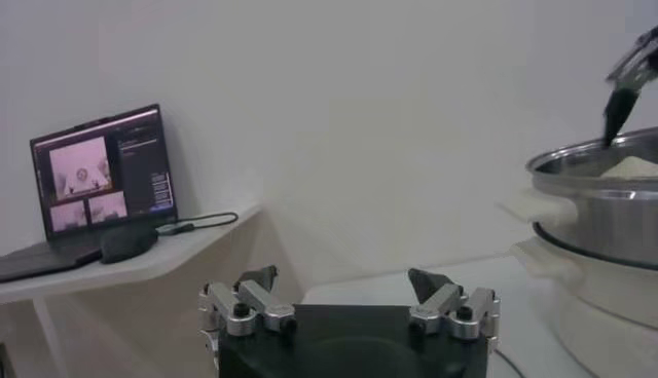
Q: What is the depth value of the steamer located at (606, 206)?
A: Approximately 11.1 inches
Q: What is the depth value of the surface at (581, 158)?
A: Approximately 17.0 inches
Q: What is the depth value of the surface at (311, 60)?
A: Approximately 26.6 inches
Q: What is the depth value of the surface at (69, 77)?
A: Approximately 31.4 inches
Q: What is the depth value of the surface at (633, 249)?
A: Approximately 10.8 inches
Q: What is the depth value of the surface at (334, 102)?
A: Approximately 26.7 inches
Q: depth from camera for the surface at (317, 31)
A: Approximately 26.2 inches
